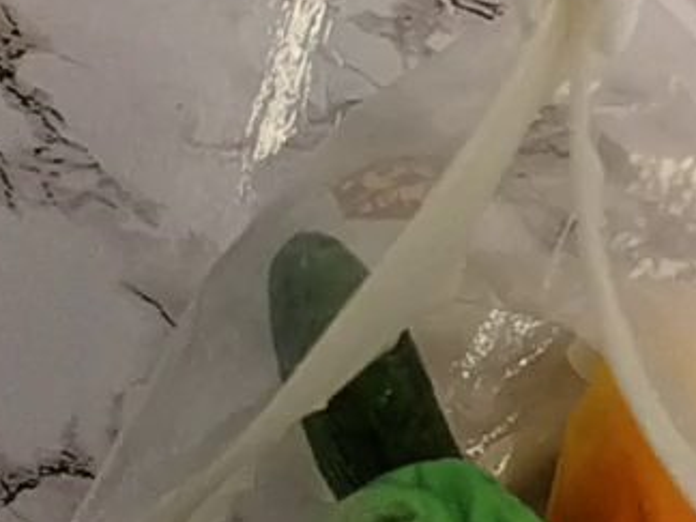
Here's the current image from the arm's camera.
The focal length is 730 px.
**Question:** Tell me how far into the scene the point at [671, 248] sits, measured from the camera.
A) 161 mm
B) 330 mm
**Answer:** A

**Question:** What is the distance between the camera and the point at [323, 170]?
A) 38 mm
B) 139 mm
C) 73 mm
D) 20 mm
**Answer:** B

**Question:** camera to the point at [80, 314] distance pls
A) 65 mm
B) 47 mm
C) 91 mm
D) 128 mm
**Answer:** D

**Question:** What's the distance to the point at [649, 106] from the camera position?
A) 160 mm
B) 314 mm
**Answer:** A

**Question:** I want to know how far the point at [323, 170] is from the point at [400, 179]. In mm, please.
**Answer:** 16 mm

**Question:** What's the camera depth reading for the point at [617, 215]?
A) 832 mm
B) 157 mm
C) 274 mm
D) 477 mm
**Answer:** B

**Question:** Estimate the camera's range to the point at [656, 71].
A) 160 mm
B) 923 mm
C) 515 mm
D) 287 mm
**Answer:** A

